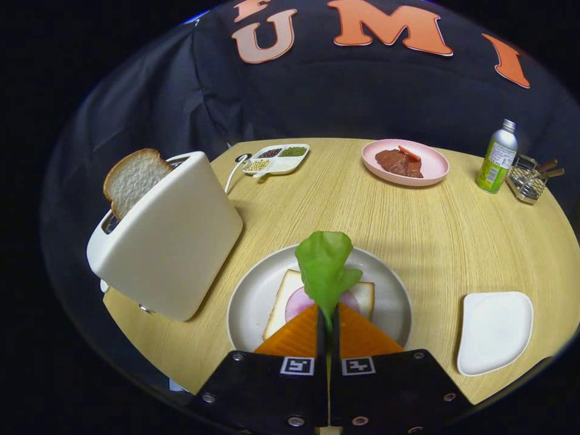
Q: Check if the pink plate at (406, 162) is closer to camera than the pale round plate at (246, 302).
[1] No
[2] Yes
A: [1] No
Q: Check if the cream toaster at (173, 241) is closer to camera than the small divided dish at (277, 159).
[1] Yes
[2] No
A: [1] Yes
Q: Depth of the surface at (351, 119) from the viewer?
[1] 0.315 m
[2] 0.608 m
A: [2] 0.608 m
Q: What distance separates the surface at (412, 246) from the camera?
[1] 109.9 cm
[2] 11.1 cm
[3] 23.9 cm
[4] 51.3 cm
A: [3] 23.9 cm
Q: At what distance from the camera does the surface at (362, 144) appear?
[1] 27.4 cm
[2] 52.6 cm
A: [2] 52.6 cm
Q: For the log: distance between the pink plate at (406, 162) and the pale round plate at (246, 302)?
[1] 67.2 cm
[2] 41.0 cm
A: [2] 41.0 cm
